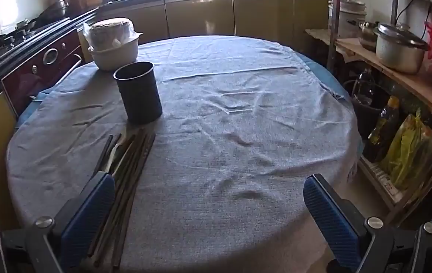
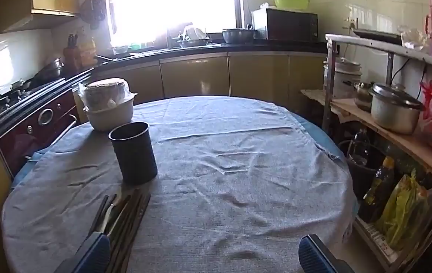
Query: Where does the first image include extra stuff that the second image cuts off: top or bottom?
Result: bottom
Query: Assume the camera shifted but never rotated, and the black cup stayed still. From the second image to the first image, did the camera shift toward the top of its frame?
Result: no
